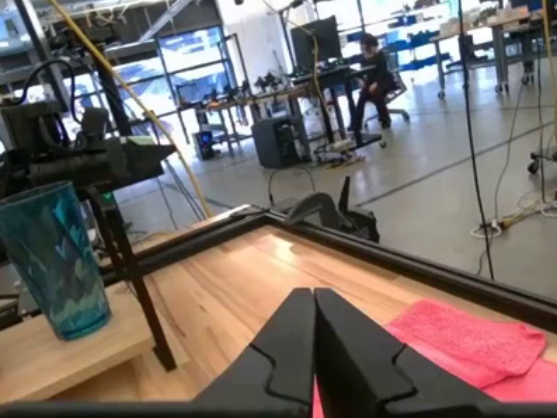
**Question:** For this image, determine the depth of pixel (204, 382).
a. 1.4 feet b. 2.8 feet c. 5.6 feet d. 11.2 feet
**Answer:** a. 1.4 feet

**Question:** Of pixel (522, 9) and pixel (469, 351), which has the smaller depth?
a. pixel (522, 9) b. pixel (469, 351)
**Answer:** b. pixel (469, 351)

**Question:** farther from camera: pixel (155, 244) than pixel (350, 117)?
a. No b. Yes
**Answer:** a. No

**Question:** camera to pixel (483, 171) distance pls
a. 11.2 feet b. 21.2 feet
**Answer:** a. 11.2 feet

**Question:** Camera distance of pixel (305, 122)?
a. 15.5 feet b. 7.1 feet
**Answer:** a. 15.5 feet

